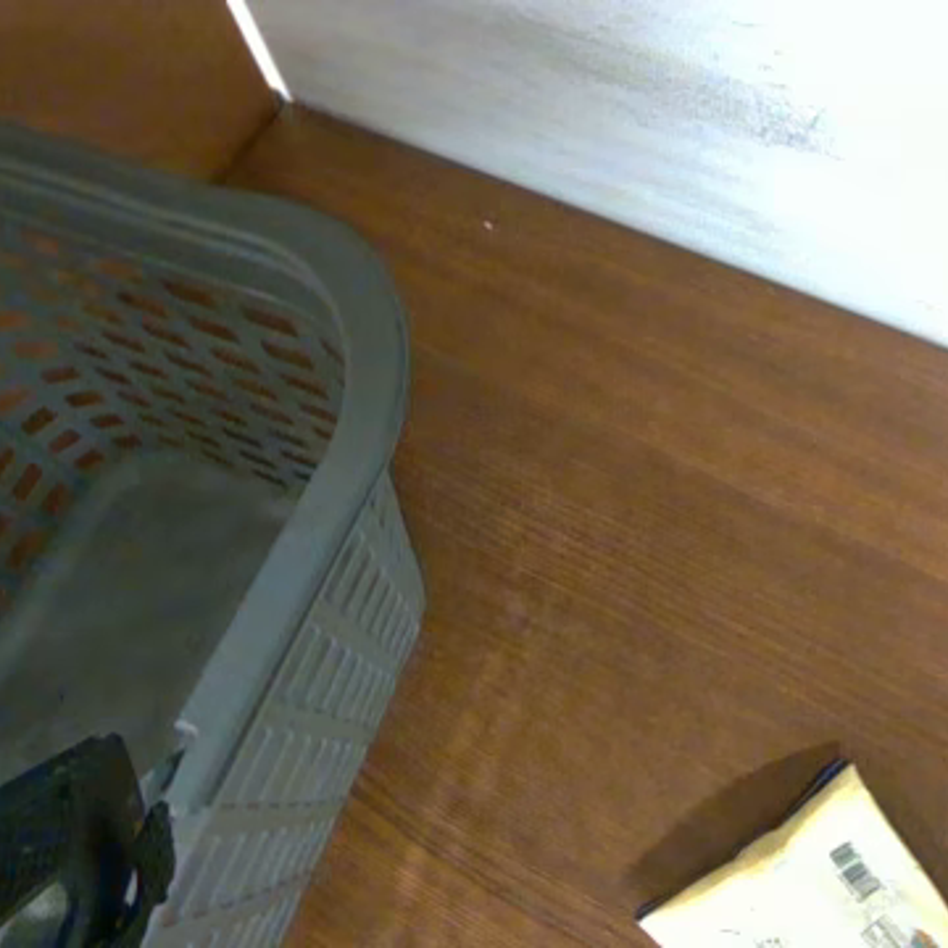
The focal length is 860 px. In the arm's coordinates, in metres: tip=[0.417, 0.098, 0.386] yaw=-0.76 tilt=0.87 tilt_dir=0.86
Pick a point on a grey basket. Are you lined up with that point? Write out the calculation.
Grey basket: pixel (22, 312)
Going straight down, the gripper lands at: (607, 833)
Gap right in the image ≈ -0.277 m
Gap up in the image ≈ 0.225 m
Image right, in the arm's axes = (cos(yaw), sin(yaw)) = (cos(-0.76), sin(-0.76)) = (0.725, -0.689)
Image up, in the arm's axes = (-sin(yaw), cos(yaw)) = (0.689, 0.725)
Move = gap right · image right + gap up · image up = -0.277 · (0.725, -0.689) + 0.225 · (0.689, 0.725) = (-0.046, 0.354) m
Goal = tip + move = (0.417, 0.098) + (-0.046, 0.354) = (0.371, 0.452) m
Distance to move = √((-0.046)² + 0.354²) = 0.357 m
Lined up (within 0.02 m)? 0.357 ≥ 0.02, so no
